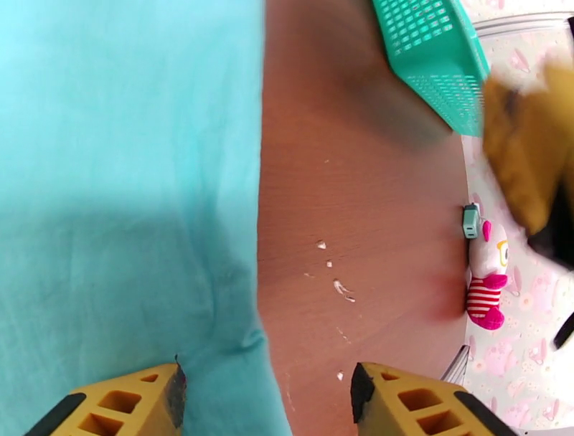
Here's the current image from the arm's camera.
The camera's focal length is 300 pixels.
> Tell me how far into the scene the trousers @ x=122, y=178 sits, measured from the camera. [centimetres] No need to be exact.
10 centimeters
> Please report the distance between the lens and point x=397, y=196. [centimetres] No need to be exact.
25 centimeters
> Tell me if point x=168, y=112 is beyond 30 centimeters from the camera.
no
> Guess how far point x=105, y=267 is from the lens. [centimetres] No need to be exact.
10 centimeters
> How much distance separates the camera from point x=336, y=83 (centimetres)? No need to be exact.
20 centimeters
